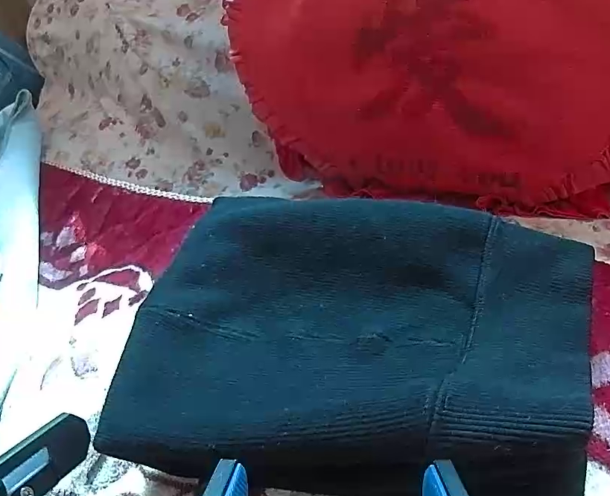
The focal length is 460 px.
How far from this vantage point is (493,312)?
0.17m

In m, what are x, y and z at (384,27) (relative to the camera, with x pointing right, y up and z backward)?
(0.054, 0.163, -0.303)

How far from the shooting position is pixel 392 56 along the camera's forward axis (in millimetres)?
310

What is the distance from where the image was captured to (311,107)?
36.4 cm

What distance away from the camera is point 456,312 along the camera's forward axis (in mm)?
180

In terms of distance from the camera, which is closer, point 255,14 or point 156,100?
point 255,14

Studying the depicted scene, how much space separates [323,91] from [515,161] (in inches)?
6.08

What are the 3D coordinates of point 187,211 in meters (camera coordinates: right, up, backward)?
(-0.111, 0.037, -0.429)

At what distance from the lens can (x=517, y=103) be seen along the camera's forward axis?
0.941ft

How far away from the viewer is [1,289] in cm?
39.1

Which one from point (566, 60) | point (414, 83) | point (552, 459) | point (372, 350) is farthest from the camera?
point (414, 83)

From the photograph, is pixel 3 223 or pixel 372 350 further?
pixel 3 223

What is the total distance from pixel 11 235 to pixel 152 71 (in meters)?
0.28

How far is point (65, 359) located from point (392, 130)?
1.016 ft

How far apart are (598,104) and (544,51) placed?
0.174ft

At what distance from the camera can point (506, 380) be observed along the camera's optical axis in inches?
5.46

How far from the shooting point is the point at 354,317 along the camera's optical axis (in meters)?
0.19

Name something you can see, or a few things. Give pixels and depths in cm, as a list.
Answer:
- floral pillow (146,45): 56.9 cm
- red heart-shaped frilled cushion (474,45): 28.0 cm
